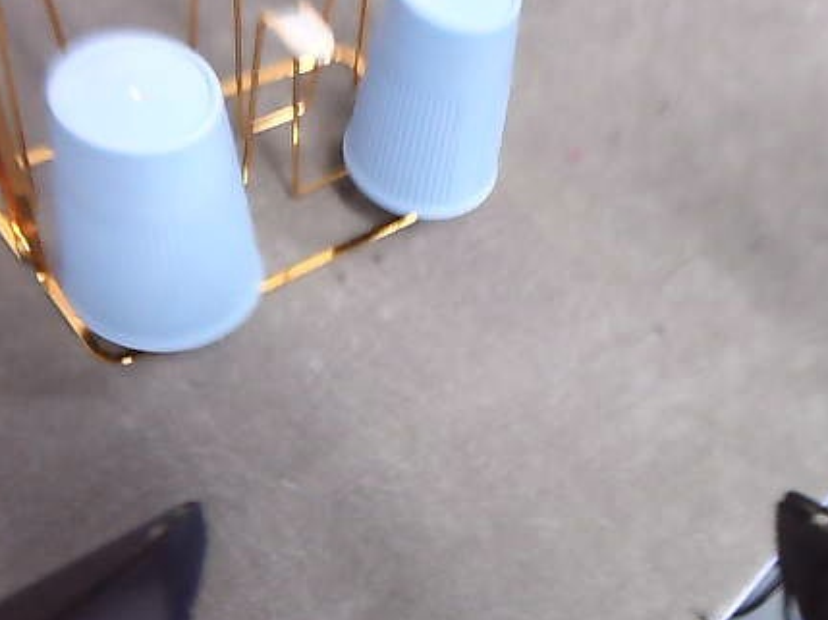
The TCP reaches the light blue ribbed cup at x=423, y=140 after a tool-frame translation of 3.2 centimetres left, 1.8 centimetres up and 31.6 centimetres forward.
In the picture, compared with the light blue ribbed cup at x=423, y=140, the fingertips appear lower.
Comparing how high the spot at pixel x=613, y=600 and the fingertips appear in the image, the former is lower.
